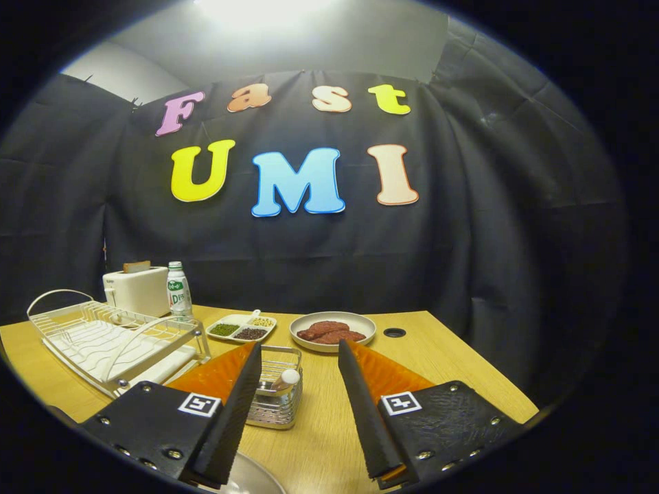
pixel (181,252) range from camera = 73.4 cm.
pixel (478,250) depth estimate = 68.3 cm.
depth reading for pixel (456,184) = 73.4 cm.
